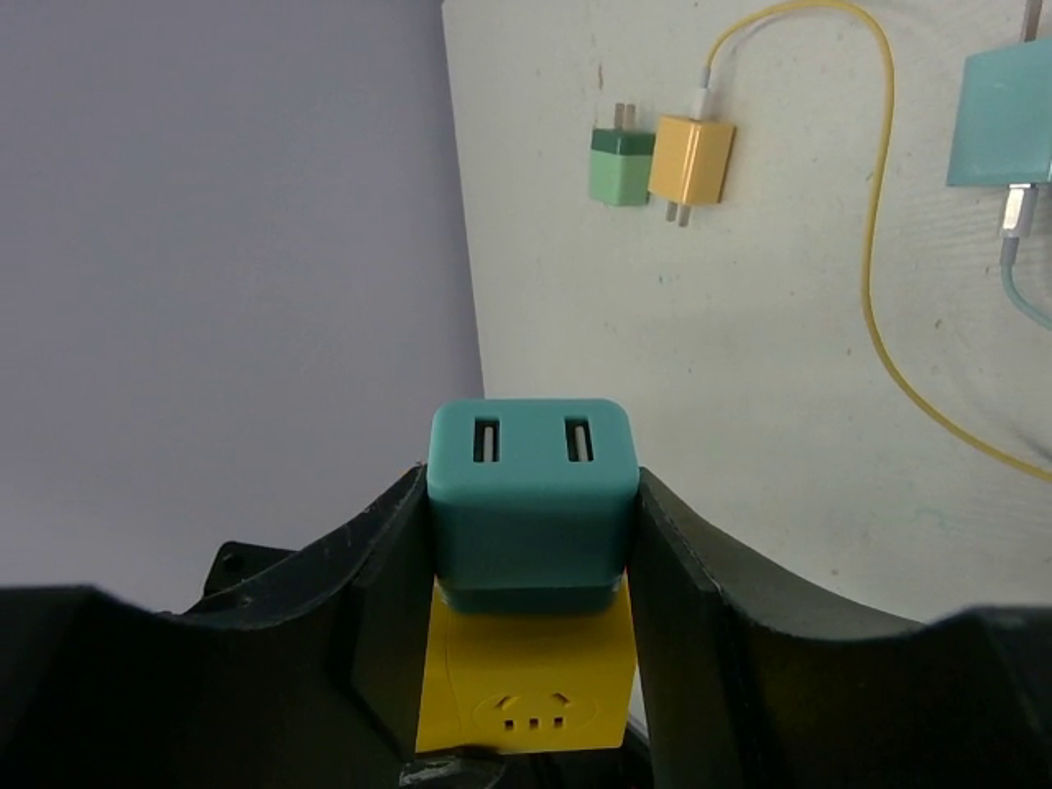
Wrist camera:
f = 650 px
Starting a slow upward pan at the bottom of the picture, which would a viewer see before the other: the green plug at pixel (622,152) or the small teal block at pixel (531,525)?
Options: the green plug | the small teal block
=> the small teal block
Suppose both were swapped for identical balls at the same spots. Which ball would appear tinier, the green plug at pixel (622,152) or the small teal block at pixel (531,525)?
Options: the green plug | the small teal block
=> the green plug
